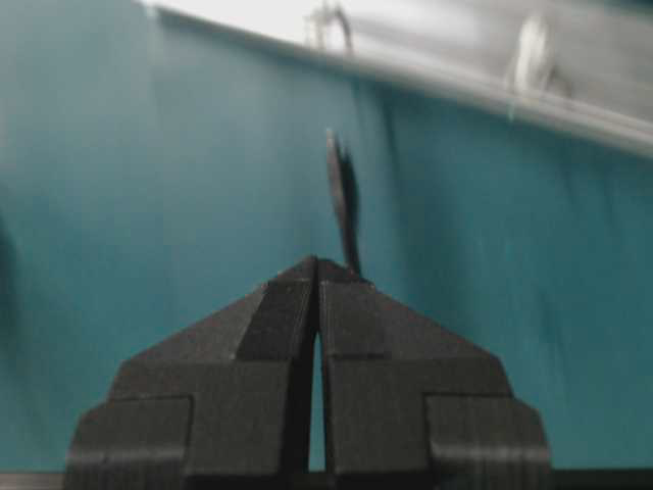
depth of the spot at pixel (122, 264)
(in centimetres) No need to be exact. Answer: 42 cm
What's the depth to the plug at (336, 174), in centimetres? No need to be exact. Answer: 38 cm
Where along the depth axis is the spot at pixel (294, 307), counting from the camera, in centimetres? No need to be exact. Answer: 11 cm
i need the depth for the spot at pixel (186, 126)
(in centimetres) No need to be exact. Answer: 42 cm
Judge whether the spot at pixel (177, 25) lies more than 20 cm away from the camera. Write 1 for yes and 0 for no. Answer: 1
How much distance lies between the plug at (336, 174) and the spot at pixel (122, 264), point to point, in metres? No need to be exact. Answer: 0.15 m
